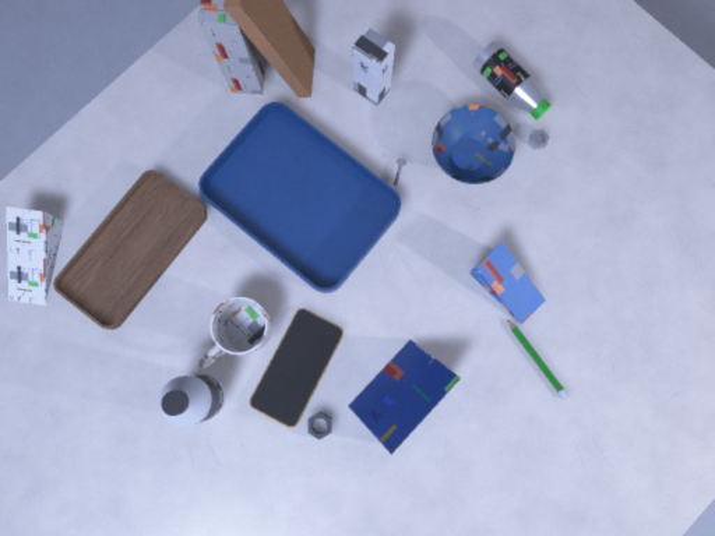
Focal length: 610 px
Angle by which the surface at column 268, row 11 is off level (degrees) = 74
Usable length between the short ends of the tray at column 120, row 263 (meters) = 0.215
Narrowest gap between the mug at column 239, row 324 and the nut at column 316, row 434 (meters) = 0.116
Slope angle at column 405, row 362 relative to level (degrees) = 51
